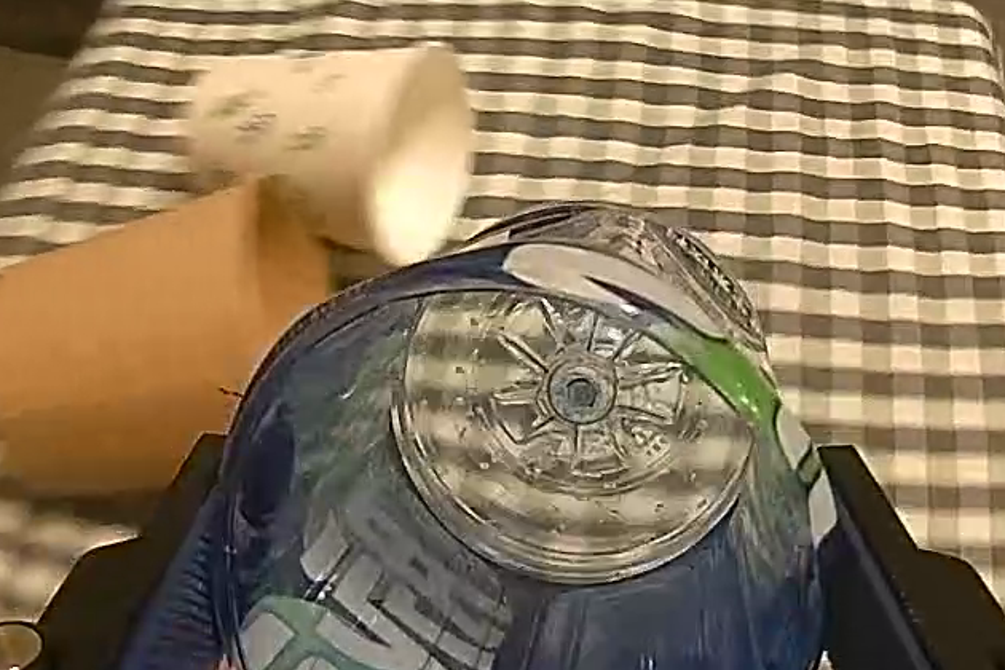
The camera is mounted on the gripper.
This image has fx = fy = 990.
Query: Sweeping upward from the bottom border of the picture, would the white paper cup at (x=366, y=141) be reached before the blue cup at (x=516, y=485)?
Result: No.
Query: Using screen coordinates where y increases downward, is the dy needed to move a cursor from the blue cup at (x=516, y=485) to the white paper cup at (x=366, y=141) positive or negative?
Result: Negative.
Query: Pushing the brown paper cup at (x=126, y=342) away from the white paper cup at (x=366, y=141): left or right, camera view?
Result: Left.
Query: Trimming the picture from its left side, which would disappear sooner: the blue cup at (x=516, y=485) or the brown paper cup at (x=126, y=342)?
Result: The brown paper cup.
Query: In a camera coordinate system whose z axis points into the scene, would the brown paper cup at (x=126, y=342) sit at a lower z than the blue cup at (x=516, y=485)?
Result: No.
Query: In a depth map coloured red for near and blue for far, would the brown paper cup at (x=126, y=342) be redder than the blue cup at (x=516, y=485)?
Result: No.
